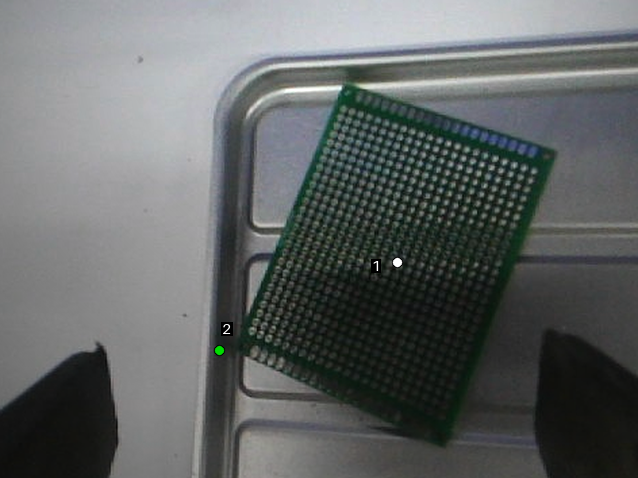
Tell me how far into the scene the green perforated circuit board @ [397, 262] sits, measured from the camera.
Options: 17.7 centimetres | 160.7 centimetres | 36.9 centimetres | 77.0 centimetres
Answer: 17.7 centimetres
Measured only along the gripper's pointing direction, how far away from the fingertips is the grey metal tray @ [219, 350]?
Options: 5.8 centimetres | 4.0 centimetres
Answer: 5.8 centimetres
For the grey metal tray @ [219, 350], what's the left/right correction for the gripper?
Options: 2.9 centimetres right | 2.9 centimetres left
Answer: 2.9 centimetres left
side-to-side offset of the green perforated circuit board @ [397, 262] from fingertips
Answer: 1.9 centimetres right
